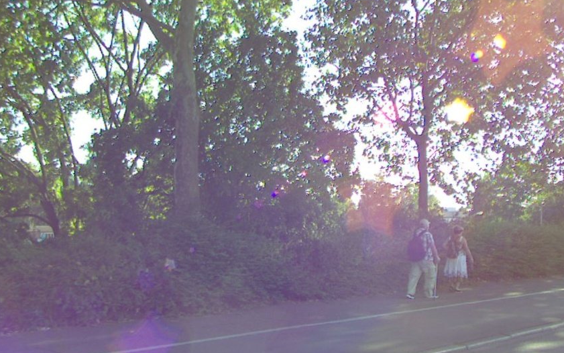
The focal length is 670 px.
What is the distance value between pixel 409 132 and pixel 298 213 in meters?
8.66

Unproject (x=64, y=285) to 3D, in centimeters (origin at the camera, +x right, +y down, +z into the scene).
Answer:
(-315, 151, 927)

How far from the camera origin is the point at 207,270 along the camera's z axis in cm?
1123

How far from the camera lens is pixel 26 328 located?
862cm

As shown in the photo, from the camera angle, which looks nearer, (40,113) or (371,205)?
(371,205)

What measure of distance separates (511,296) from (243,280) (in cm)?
606

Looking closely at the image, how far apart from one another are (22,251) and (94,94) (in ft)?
56.5

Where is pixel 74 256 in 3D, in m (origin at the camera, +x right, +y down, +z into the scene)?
(-3.11, 1.14, 9.63)

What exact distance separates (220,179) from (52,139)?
788 centimetres

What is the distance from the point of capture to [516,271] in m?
20.2

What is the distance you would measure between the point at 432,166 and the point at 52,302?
47.8ft

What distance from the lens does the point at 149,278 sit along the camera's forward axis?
10.3 metres

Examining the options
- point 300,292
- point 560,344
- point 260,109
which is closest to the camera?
point 560,344

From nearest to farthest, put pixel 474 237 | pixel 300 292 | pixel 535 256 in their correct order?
pixel 300 292 < pixel 474 237 < pixel 535 256

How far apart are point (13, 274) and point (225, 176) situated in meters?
5.31

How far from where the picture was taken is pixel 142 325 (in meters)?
9.16

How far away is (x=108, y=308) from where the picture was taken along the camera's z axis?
32.2 feet

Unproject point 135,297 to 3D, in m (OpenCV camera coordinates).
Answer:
(-2.26, 1.79, 9.99)

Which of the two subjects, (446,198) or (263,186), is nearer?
(263,186)

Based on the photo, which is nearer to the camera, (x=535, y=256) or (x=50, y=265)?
(x=50, y=265)

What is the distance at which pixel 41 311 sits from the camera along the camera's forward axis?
8.92 m

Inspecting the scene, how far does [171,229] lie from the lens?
452 inches

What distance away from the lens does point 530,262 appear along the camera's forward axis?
20.3m
